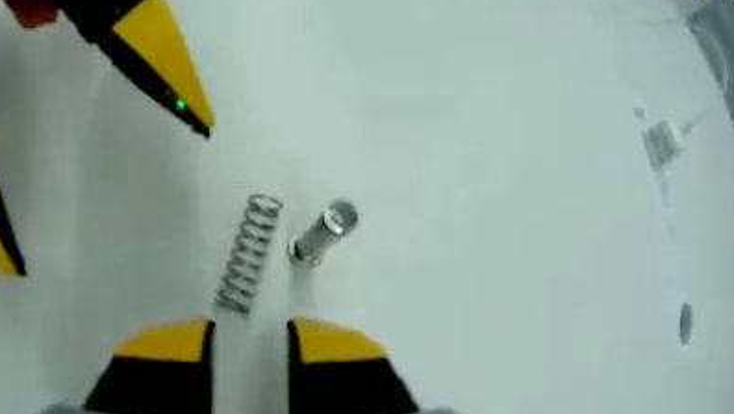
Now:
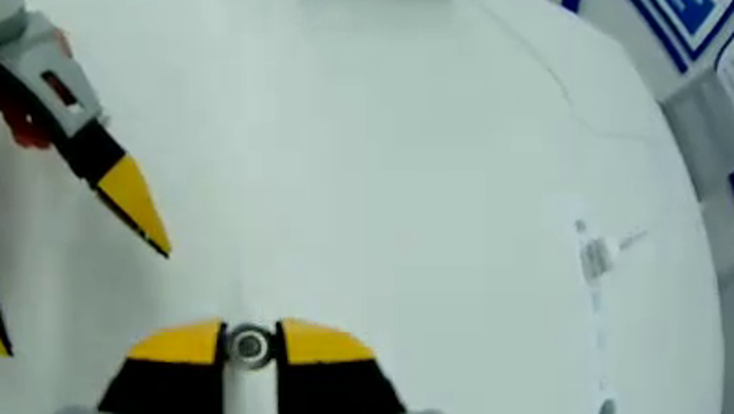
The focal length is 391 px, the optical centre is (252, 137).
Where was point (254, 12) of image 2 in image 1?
out of view
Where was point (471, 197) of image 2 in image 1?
[530, 73]
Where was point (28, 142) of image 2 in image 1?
[34, 21]
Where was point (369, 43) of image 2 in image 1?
out of view
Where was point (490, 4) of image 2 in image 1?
out of view
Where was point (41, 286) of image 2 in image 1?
[54, 200]
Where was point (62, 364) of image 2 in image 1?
[84, 295]
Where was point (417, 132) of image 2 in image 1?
[464, 7]
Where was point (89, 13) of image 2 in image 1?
out of view
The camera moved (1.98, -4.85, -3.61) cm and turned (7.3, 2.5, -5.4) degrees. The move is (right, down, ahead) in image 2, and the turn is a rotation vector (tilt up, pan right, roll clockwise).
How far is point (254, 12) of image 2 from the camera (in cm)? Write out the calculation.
In image 1: out of view, so can't triangulate
Depth ≈ 37.6 cm
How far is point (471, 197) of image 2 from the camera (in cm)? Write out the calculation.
In image 1: (530, 73)
Lens distortion: too large to triangulate
Depth ≈ 29.1 cm
